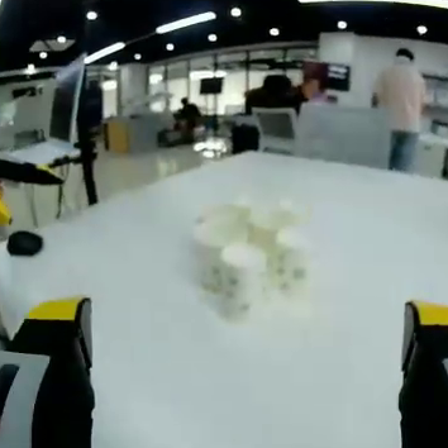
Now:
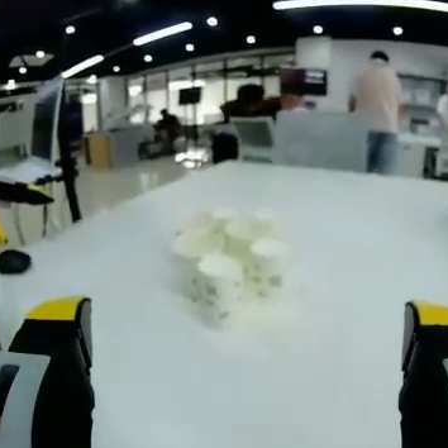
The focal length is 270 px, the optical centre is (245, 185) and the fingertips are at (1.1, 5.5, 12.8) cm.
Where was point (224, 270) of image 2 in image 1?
[248, 260]
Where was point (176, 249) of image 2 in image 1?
[198, 237]
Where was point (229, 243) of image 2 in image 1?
[254, 233]
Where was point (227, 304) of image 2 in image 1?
[248, 296]
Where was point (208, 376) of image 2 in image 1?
[223, 371]
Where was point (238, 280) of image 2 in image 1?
[262, 271]
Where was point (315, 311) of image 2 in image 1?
[337, 308]
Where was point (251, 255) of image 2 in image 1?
[276, 245]
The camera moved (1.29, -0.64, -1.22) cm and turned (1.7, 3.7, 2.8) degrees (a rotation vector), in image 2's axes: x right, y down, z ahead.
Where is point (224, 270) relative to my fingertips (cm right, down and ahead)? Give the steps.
In image 1: (248, 260)
Lens distortion: too large to triangulate
Depth ~ 30.4 cm
Right of the camera ~ -2.4 cm
Down from the camera ~ 10.0 cm
From the fingertips = (right, down, depth) - fingertips = (-2.4, 10.0, 30.4) - (1.1, 5.5, 12.8) = (-3.5, 4.5, 17.6) cm
Would closing now pinch that exact spot? no
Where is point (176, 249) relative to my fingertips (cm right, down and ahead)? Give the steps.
In image 1: (198, 237)
Lens distortion: small
Without the rotation = (198, 237) rotated by (-1.7, -3.7, -2.8) degrees = (182, 249)
Parallax in x = 182 - 176 = 6 px, too small to triangulate
Depth ~ 35.3 cm
Right of the camera ~ -9.5 cm
Down from the camera ~ 8.9 cm
From the fingertips = (right, down, depth) - fingertips = (-9.5, 8.9, 35.3) - (1.1, 5.5, 12.8) = (-10.6, 3.4, 22.5) cm
Would closing now pinch that exact spot? no
